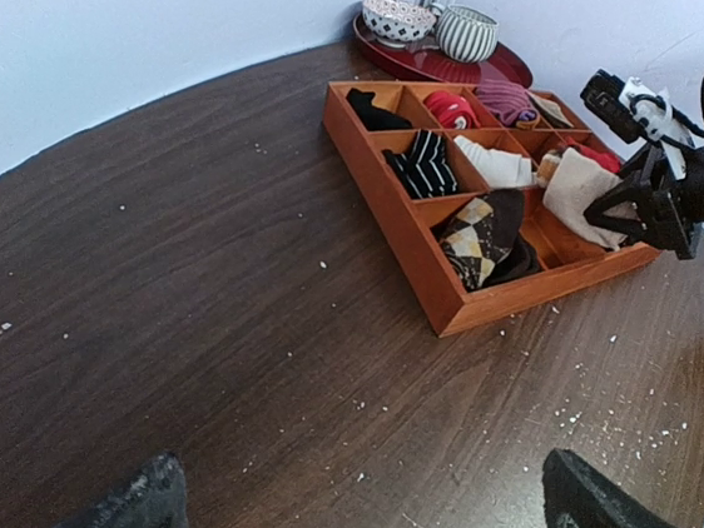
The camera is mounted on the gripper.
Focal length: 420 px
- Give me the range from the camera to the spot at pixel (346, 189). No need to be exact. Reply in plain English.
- The camera sees the spot at pixel (346, 189) at a depth of 380 mm.
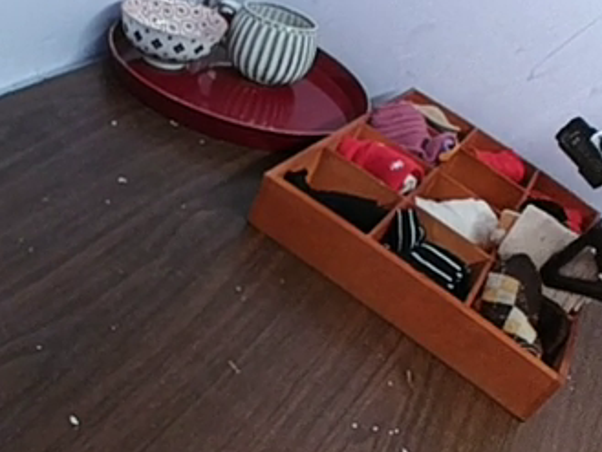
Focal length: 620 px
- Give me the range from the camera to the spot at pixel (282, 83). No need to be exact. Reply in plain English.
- The camera sees the spot at pixel (282, 83) at a depth of 688 mm.
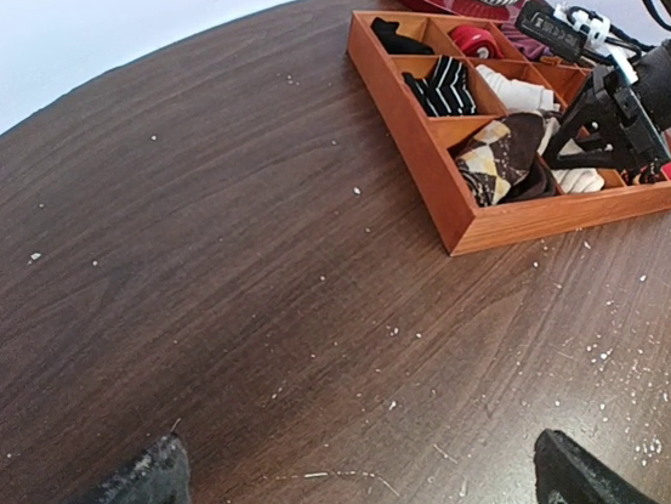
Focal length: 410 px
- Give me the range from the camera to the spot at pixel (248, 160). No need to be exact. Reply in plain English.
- The camera sees the spot at pixel (248, 160) at a depth of 312 mm.
